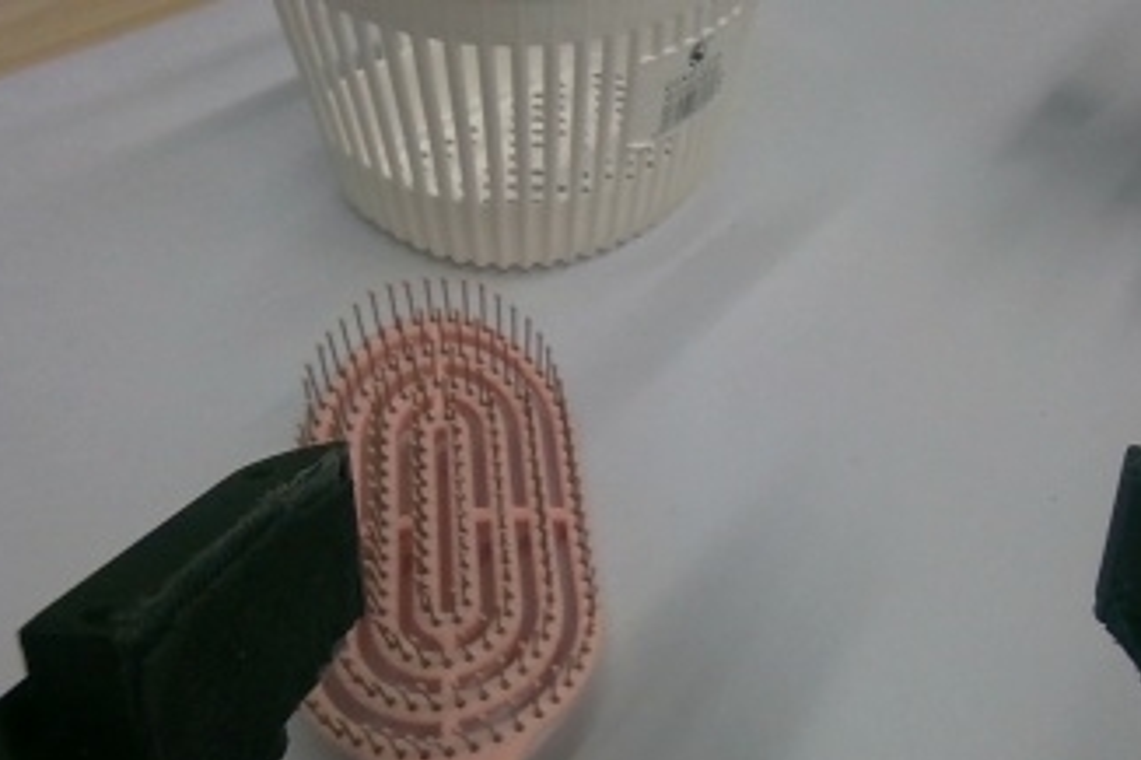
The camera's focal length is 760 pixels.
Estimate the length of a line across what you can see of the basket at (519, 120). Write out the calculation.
Actual size ≈ 12.6 cm
Opposite edges: (323, 134), (715, 134)
Size in pixels = 715 - 323 = 392 px
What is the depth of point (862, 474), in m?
0.23
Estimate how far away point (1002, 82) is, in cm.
37.3
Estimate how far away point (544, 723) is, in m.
0.16
